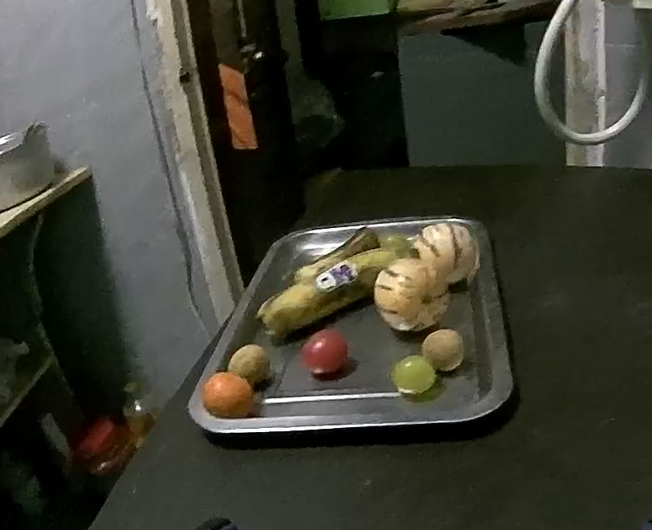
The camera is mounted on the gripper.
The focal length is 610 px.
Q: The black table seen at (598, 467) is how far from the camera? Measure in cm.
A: 29.0 cm.
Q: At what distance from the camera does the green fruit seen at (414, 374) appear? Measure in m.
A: 0.366 m.
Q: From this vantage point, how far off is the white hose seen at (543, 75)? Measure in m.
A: 0.803 m.
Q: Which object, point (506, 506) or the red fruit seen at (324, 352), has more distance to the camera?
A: The red fruit seen at (324, 352).
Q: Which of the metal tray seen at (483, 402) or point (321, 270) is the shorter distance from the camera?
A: The metal tray seen at (483, 402).
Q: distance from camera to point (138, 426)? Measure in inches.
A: 53.4 in.
